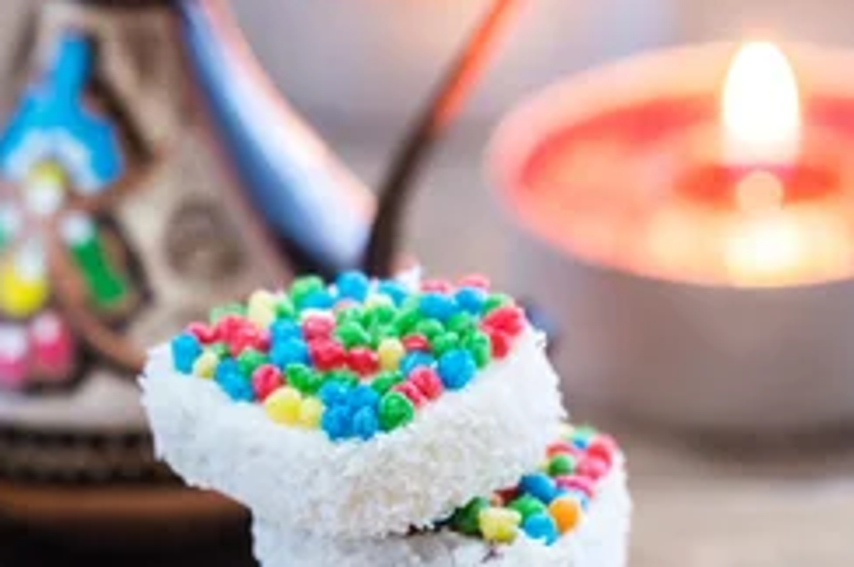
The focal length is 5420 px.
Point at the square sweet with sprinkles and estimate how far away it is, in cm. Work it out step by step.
Location: (355, 400)
Edge pixels: (148, 411), (558, 393)
Span in the image = sqrt((558 - 148)^2 + (411 - 393)^2) = 410 px
Actual span ≈ 2.5 cm
Distance from the camera = focal length * actual span / span in the image = 5420 * 2.5 / 410 = 33.0 cm
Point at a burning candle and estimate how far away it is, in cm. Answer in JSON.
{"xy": [761, 232], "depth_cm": 44.5}
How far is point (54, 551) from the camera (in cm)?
40.9
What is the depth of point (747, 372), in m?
0.440
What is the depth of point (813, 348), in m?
0.438
